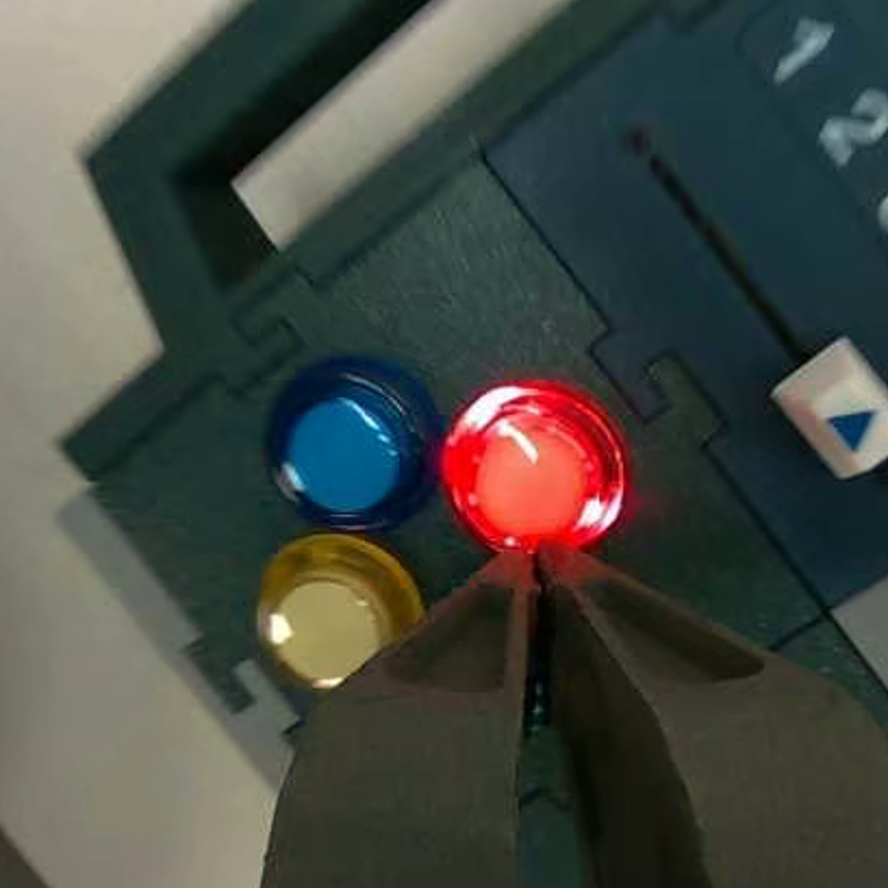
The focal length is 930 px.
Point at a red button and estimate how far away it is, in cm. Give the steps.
Pixel: (535, 470)
Edge pixels: (444, 472), (622, 458)
Size in pixels = sqrt((622 - 444)^2 + (472 - 458)^2) = 179 px
Physical size ≈ 3.1 cm
Depth = focal length * physical size / size in pixels = 930 * 3.1 / 179 = 16.1 cm
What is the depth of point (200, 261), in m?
0.169
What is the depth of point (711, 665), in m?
0.092
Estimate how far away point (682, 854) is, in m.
0.073
